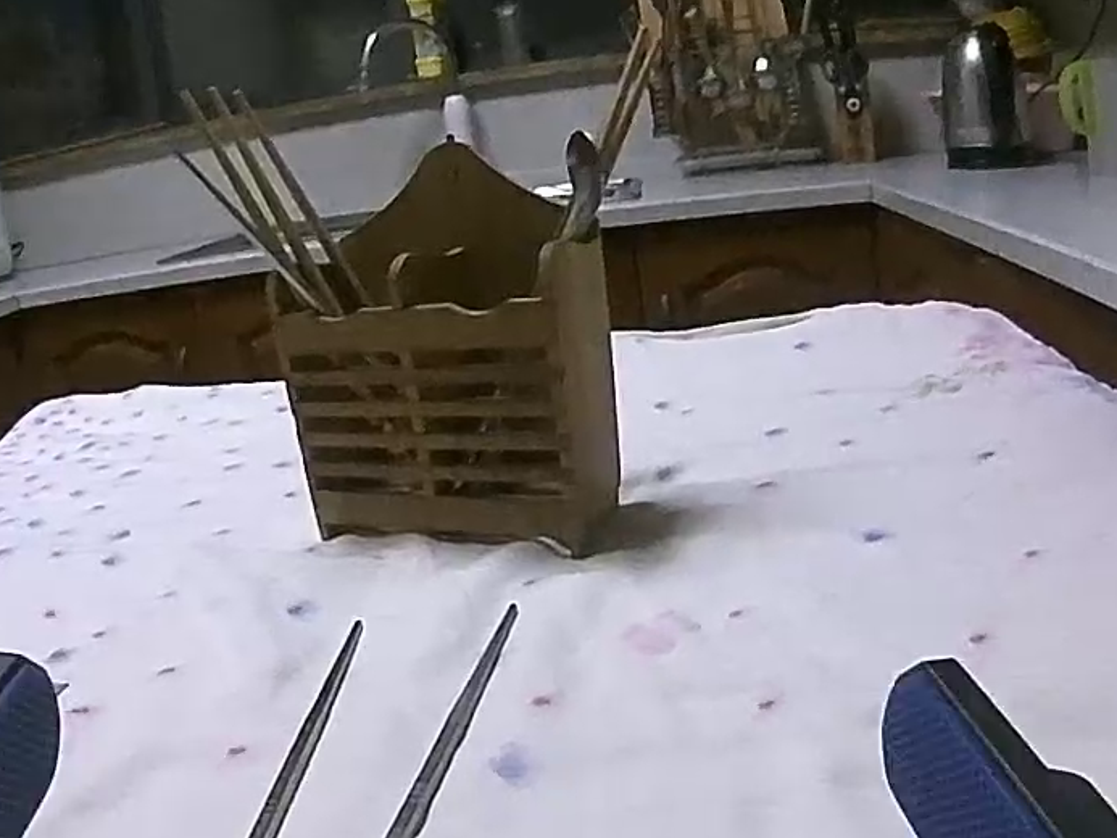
Q: Would the kettle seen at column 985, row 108 get closer to the centre if the camera's view shifted left?
A: No.
Q: Does moving the kettle to the image centre require decreasing its x-coordinate?
A: Yes.
